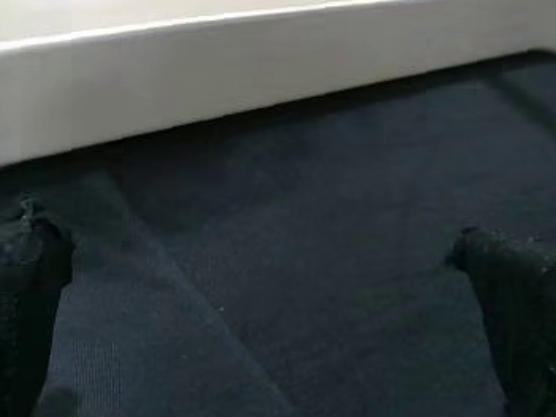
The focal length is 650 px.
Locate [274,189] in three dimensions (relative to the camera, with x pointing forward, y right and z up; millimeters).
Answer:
(201, -1, 6)

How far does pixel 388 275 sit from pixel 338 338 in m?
0.031

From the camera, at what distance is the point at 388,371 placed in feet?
0.529

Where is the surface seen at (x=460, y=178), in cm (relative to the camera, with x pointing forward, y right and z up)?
(23.5, 6.5, 1.1)

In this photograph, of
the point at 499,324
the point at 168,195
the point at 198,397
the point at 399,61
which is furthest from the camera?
the point at 399,61

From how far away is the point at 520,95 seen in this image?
304 millimetres

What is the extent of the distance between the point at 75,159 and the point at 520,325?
0.135m

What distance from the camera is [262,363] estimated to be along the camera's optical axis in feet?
0.502

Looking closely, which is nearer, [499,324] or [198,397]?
[499,324]

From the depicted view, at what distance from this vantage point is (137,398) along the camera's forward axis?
137 mm

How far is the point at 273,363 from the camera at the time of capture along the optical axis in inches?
6.06

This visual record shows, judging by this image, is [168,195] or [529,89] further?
[529,89]

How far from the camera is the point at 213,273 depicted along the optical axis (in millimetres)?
170

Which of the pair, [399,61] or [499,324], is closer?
[499,324]

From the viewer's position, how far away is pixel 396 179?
0.224m

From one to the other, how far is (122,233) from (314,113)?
9.9cm

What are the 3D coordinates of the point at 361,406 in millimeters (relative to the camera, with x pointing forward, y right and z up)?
(152, 19, -45)

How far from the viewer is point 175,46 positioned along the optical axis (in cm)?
17.0

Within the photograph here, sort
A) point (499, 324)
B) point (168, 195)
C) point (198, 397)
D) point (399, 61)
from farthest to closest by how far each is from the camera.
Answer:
point (399, 61) > point (168, 195) > point (198, 397) > point (499, 324)

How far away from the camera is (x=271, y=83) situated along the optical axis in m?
0.208

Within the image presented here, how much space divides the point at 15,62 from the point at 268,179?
88mm

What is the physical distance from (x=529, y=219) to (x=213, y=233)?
114 mm

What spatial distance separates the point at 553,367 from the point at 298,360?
0.081 metres
